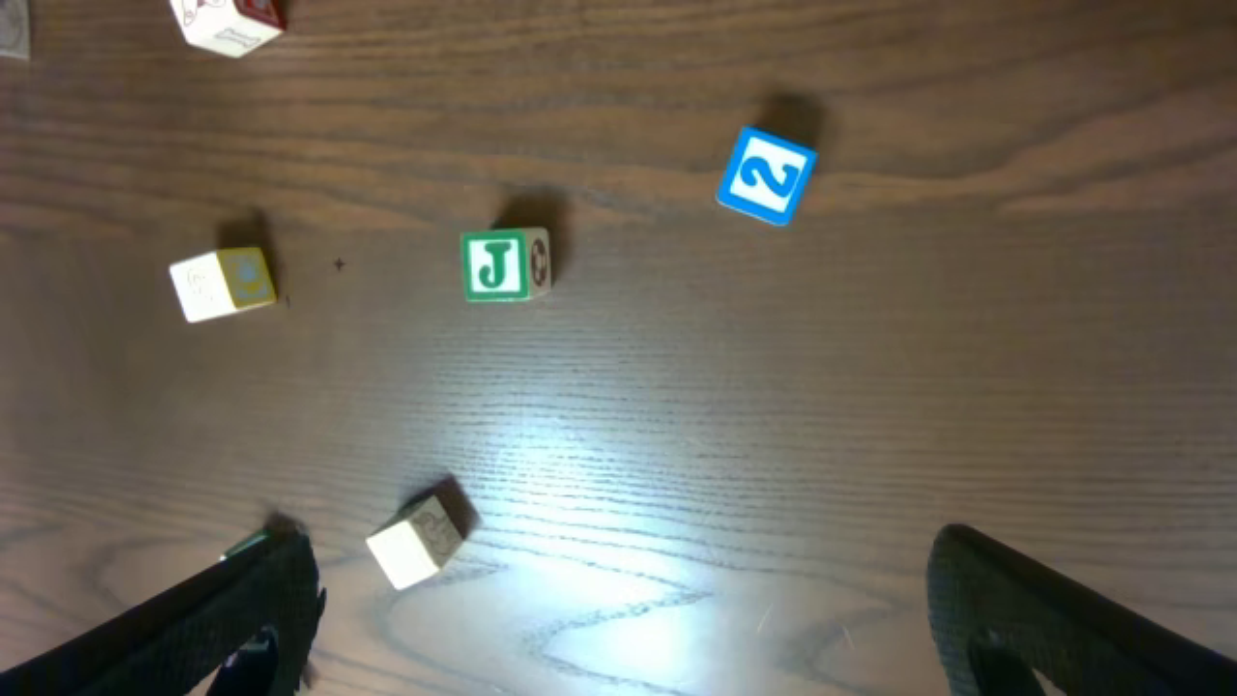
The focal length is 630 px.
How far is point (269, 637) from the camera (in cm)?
8.4
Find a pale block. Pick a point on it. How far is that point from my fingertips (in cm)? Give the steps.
Where the fingertips would meet: pixel (611, 575), depth: about 9.5 cm
Pale block: pixel (414, 544), depth: about 30.5 cm
Forward = object depth - fingertip depth = 30.5 - 9.5 = 21.0 cm
Right of the fingertips: about -9.6 cm
Down from the fingertips: about 6.2 cm
Straight-line distance = sqrt(forward^2 + right^2 + down^2) = sqrt(21.0^2 + (-9.6)^2 + 6.2^2) = 23.9 cm
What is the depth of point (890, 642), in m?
0.293
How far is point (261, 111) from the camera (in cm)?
31.0
